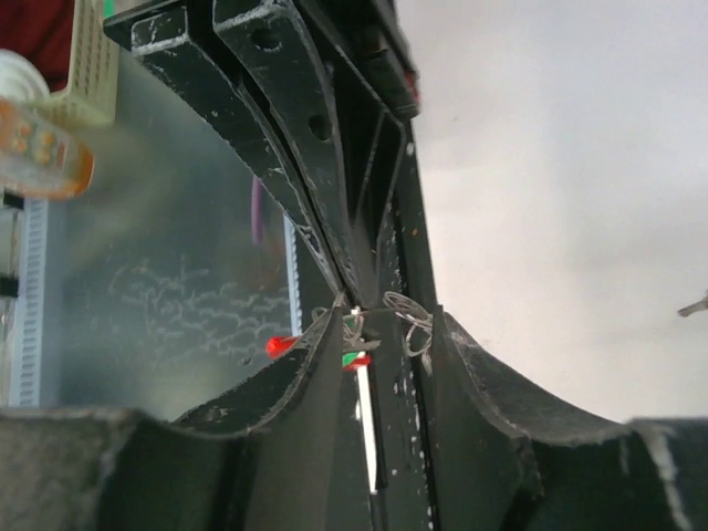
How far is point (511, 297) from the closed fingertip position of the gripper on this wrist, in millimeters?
375

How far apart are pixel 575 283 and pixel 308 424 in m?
0.452

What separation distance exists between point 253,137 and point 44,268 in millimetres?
611

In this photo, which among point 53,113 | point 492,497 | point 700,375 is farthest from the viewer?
point 53,113

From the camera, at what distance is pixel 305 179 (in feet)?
0.546

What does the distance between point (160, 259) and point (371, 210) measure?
0.467 metres

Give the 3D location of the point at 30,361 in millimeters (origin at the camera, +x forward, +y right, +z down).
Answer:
(621, -401, 119)

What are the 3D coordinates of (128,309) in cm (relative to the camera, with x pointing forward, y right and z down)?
(59.9, -27.2, 5.3)

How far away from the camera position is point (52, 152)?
0.589 metres

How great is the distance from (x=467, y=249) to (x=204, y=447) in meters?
0.491

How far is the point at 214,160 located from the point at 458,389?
57.4cm

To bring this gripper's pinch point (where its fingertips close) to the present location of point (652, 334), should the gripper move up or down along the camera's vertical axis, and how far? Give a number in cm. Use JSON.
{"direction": "down", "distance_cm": 5.1}

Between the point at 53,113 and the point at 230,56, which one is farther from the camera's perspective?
the point at 53,113

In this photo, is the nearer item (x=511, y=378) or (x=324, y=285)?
(x=511, y=378)

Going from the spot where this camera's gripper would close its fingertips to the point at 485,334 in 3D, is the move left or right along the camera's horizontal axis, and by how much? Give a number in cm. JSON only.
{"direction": "right", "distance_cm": 12.7}

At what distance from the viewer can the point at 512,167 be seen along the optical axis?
51.7 cm

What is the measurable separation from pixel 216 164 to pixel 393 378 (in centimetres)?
34.3

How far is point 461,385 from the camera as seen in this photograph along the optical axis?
0.091m

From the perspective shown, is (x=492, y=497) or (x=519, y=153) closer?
(x=492, y=497)

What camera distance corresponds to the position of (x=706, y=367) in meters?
0.429

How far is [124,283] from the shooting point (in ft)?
1.996

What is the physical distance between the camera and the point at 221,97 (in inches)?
5.78

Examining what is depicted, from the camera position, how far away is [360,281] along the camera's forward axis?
190 mm

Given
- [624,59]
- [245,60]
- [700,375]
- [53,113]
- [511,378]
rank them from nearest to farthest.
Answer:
[511,378] < [245,60] < [700,375] < [624,59] < [53,113]

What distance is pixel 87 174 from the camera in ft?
2.110

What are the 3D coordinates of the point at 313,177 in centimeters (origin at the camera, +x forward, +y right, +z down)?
(16.5, -1.3, -3.0)

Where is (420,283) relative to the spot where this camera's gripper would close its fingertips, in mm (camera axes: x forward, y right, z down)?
(371, 64, 3)
